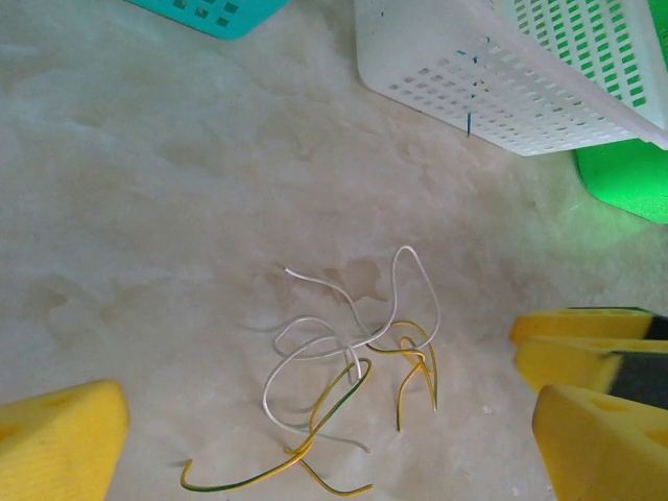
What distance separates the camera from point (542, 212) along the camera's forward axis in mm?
372

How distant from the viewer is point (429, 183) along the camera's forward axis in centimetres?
29.6

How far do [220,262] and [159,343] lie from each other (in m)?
0.046

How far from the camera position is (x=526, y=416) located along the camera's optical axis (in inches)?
11.36

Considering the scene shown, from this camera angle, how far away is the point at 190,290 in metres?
0.186

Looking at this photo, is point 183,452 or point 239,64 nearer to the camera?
point 183,452

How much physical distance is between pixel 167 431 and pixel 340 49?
0.830 feet

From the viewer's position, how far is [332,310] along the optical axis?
0.735 ft

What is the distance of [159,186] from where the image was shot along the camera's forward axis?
19.0 cm

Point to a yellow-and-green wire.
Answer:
[336, 401]

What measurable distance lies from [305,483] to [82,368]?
11.1 centimetres

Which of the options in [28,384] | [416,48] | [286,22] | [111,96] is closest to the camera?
[28,384]

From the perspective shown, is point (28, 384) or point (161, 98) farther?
point (161, 98)

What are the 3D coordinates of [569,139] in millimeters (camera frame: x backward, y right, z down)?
(-309, 184, -87)

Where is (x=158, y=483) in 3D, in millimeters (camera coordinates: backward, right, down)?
(-160, -66, 90)

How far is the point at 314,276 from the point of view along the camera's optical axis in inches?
8.79

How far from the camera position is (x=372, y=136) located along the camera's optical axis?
27.5cm

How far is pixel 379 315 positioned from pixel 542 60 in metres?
0.157

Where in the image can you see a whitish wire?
[314,320]
